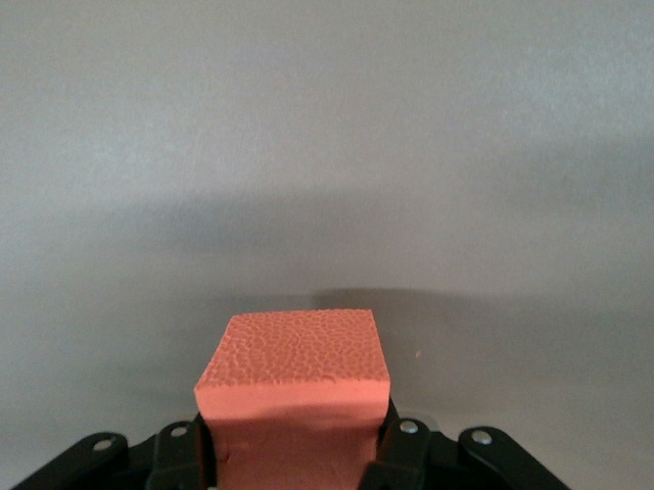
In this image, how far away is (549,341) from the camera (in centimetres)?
19.1

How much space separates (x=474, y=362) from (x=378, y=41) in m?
0.160

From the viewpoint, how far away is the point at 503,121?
17.3cm

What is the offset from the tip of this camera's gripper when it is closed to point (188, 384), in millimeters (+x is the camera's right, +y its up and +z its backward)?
(-73, -23, -71)

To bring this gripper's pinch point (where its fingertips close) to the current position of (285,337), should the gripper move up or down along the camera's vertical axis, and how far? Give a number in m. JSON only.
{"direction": "up", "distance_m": 0.027}

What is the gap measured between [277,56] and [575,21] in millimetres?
130

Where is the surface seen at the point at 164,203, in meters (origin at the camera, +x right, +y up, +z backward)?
(-0.090, 0.023, -0.215)

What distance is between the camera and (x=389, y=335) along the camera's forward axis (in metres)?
0.203

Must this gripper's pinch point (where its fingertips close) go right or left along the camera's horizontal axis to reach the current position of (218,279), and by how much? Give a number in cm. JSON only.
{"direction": "left", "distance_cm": 5.0}

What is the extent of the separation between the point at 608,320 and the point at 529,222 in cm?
5.9

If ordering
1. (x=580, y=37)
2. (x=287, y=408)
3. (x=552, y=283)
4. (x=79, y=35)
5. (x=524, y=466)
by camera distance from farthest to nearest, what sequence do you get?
(x=79, y=35) → (x=552, y=283) → (x=580, y=37) → (x=287, y=408) → (x=524, y=466)

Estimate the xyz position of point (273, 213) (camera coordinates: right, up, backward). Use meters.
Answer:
(-0.029, 0.017, -0.204)

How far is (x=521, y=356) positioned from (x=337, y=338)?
0.111m

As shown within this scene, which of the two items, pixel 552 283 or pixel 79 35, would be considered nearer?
pixel 552 283

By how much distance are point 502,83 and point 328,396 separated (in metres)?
0.148

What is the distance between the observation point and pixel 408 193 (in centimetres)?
18.8

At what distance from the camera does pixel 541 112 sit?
0.169m

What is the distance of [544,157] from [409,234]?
68mm

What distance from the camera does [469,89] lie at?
173 millimetres

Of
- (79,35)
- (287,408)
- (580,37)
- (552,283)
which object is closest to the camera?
(287,408)

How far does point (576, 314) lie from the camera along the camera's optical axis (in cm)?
18.6

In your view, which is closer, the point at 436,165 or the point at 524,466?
the point at 524,466

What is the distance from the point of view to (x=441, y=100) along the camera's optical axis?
17.7 cm

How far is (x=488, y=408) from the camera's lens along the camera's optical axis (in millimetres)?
200

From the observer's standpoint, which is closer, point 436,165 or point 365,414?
point 365,414

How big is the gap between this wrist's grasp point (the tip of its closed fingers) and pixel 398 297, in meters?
0.066

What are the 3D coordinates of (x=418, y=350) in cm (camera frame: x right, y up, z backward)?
(4.5, -5.3, -20.2)
